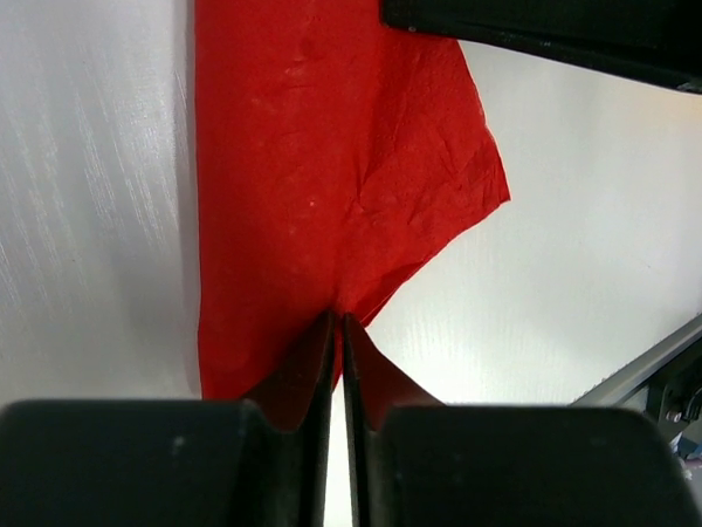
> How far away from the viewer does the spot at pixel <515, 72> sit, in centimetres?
~17.3 centimetres
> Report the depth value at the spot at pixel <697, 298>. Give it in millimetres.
~333 millimetres
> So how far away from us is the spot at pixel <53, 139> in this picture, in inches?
~4.0 inches
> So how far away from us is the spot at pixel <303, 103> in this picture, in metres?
~0.129 metres
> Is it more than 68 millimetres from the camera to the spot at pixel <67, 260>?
Yes
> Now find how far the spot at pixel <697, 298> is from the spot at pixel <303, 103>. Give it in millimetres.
~342 millimetres
